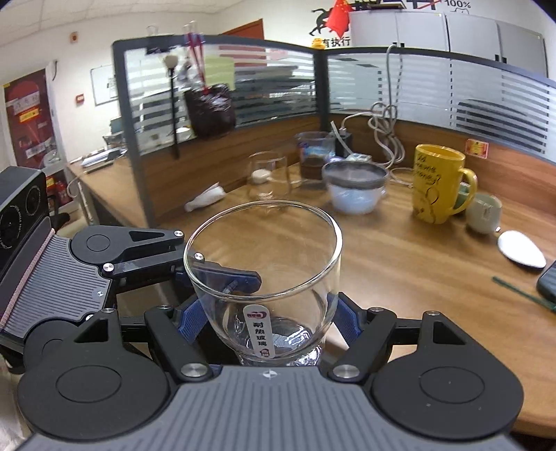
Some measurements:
the wooden desk at <400, 264> distance from lens	30.9 centimeters
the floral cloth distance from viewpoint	not in view
point-to-point distance the spot at pixel <377, 71>–the spot at pixel <124, 230>	71.6 centimeters
range to the spot at pixel <132, 233>	18.1 centimeters
yellow mug position in the image	<438, 184>
